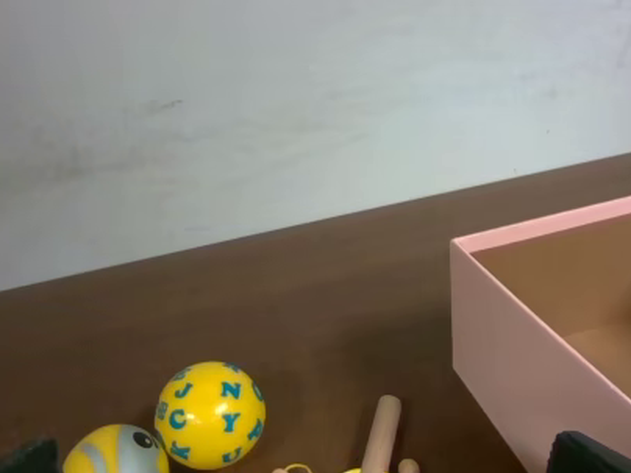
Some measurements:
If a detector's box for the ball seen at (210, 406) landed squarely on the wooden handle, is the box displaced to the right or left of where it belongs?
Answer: right
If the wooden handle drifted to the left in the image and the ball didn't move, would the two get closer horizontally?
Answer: yes
